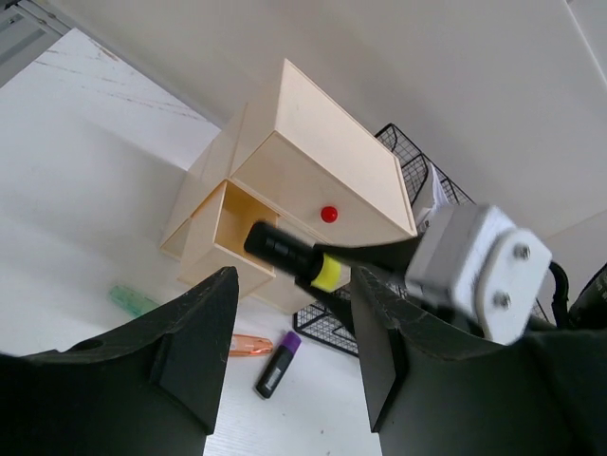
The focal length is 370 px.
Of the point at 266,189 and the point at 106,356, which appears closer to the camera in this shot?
the point at 106,356

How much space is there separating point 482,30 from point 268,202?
1.618 feet

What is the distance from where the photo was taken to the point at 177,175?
1.873 feet

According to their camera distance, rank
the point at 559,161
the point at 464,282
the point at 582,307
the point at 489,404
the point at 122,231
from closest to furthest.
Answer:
the point at 489,404 < the point at 464,282 < the point at 582,307 < the point at 122,231 < the point at 559,161

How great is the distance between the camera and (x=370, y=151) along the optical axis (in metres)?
0.502

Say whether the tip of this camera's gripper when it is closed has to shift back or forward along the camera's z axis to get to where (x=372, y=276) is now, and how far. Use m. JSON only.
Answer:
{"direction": "back", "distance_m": 0.023}

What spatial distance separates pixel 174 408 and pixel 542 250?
13.3 centimetres

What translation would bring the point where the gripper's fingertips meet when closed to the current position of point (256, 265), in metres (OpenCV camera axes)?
(-0.042, 0.015, 0.211)

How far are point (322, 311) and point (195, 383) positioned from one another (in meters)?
0.561

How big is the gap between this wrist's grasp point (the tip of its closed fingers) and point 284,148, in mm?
234

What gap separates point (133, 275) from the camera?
435mm

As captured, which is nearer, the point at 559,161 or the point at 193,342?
the point at 193,342

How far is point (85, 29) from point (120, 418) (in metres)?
0.734

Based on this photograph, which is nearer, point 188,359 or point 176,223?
point 188,359

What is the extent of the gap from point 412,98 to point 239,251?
0.460m

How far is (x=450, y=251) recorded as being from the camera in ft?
0.437

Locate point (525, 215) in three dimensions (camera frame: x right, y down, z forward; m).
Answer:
(0.546, -0.045, 0.914)

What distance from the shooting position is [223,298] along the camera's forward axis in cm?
12.8

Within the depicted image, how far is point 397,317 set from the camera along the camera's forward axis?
0.090 meters

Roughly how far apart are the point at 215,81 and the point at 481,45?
1.541 ft

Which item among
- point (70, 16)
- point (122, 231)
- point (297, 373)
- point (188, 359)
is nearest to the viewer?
point (188, 359)

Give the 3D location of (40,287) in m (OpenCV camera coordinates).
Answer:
(-0.262, 0.053, 0.362)

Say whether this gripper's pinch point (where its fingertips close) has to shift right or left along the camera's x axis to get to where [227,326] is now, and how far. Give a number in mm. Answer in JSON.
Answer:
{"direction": "left", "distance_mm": 22}

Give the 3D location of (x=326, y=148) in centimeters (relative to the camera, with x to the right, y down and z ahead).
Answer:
(2.3, -9.3, 40.7)

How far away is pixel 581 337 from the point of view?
1.29 inches

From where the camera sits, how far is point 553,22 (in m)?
0.602

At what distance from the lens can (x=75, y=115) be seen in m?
0.494
